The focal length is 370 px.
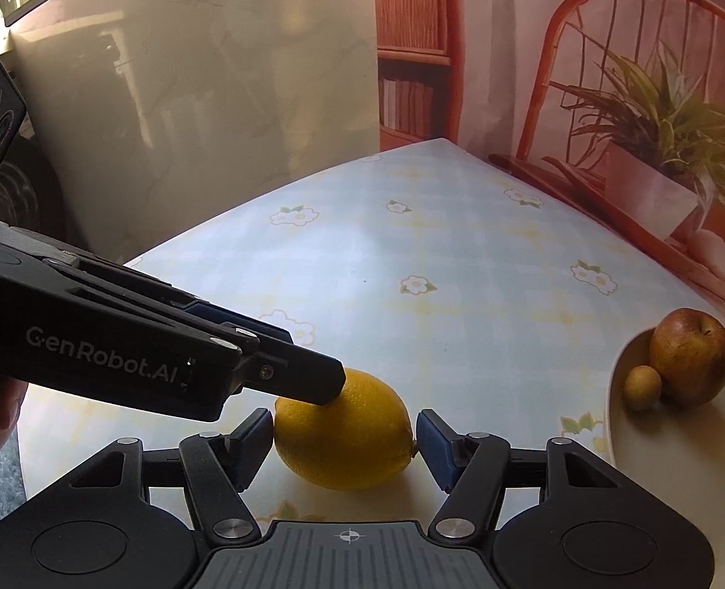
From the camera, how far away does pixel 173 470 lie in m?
0.078

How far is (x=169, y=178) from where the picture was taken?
927 millimetres

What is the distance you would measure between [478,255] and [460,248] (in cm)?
1.6

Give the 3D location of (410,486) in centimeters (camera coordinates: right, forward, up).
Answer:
(2.5, 16.9, -9.4)

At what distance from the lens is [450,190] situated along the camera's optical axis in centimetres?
39.2

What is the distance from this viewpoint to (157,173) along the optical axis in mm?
910

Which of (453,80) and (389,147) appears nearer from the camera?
(453,80)

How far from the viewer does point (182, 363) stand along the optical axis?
7.2 centimetres

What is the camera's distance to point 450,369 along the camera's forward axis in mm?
222

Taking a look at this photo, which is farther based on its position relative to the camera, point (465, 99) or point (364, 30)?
point (364, 30)

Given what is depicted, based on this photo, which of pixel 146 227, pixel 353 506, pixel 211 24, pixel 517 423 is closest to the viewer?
pixel 353 506

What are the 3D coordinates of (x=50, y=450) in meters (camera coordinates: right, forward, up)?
(-0.209, 0.172, -0.099)

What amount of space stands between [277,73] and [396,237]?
715 mm

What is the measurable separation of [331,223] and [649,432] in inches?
12.10

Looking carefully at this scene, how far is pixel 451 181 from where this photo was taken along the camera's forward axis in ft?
1.347

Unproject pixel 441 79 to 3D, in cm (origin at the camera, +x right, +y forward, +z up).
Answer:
(13.4, 54.8, 36.0)

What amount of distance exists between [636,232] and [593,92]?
19.4cm

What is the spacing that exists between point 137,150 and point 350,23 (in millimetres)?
643

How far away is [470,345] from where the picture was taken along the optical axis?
236 millimetres

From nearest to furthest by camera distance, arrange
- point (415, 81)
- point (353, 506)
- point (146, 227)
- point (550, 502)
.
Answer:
1. point (550, 502)
2. point (353, 506)
3. point (415, 81)
4. point (146, 227)

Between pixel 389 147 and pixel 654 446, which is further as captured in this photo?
pixel 389 147

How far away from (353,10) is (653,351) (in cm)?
88.3

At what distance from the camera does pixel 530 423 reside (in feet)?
0.629
